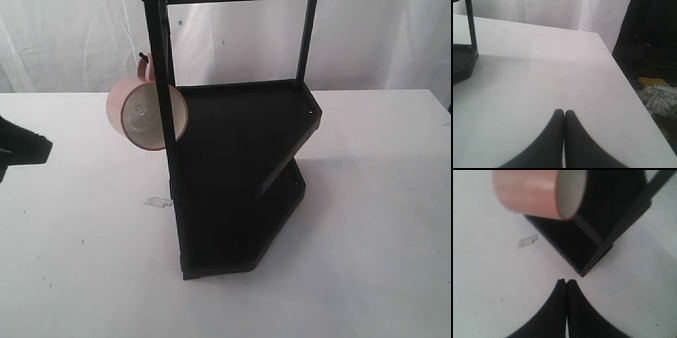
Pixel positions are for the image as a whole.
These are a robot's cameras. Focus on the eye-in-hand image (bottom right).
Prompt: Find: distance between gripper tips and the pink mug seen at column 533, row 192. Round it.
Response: Roughly 5 in.

